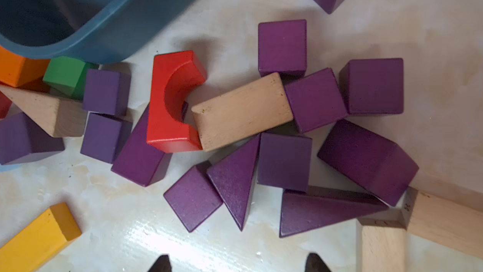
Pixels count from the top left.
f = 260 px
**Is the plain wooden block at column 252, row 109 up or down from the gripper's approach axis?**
You'd move up.

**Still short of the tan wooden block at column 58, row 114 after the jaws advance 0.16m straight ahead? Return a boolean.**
False

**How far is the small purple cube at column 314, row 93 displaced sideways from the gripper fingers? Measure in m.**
About 0.046m right.

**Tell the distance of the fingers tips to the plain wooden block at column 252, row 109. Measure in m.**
The gap is 0.088m.

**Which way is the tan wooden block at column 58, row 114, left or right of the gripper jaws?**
That's left.

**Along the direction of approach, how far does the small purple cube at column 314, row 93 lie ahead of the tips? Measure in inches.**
About 3.2in, forward only.

